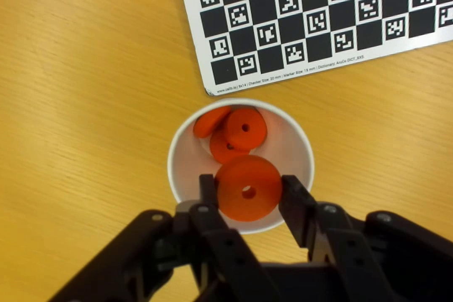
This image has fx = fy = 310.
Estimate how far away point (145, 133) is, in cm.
29.9
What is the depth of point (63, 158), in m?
0.314
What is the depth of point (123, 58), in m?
0.278
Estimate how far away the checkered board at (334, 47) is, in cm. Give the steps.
Physical span: about 18.3 cm
Edge pixels: (195, 47), (417, 47)
Span in pixels = 417 - 195 = 222 px
Distance from the camera = focal length * physical span / span in pixels = 310 * 18.3 / 222 = 25.6 cm
